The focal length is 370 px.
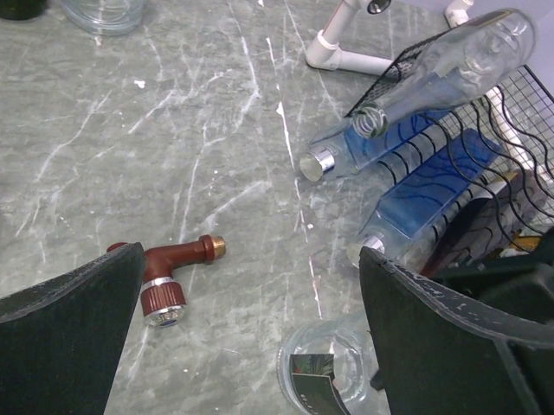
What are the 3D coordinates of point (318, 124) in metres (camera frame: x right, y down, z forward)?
(0.056, -0.114, 0.515)

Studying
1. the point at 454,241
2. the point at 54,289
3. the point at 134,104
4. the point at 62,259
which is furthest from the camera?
the point at 454,241

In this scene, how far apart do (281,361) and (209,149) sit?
24.4 centimetres

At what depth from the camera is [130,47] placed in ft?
1.447

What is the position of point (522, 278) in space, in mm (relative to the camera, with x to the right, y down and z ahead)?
(113, 33, 174)

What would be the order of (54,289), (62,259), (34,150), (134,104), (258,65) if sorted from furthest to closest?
(258,65) > (134,104) > (34,150) > (62,259) > (54,289)

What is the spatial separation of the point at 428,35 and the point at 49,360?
2.623 ft

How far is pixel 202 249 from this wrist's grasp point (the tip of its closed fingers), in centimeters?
22.2

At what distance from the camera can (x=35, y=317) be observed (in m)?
0.078

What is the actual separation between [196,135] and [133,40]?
0.144m

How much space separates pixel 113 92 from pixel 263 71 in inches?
7.90

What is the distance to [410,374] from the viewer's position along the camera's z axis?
3.80 inches

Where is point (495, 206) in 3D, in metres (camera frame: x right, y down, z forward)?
(0.282, -0.002, 0.488)

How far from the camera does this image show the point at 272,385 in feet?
1.188

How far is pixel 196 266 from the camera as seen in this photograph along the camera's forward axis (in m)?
0.376

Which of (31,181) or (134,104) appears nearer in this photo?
(31,181)

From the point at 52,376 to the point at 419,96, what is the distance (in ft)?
1.233

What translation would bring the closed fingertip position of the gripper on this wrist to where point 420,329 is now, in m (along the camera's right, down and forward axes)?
(0.045, 0.011, -0.058)

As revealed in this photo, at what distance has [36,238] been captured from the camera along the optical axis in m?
0.327

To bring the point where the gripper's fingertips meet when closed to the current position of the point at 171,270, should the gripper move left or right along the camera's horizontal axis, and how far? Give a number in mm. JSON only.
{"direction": "left", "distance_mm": 88}

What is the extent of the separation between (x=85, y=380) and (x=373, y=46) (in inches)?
25.80

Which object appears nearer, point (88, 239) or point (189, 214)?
point (88, 239)

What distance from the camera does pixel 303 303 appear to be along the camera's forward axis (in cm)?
40.7

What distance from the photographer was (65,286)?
0.095 metres

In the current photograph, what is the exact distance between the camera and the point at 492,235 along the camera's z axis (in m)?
0.472

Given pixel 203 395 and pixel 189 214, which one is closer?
pixel 203 395

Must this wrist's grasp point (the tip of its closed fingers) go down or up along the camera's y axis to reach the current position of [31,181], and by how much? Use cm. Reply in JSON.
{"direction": "up", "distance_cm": 4.3}
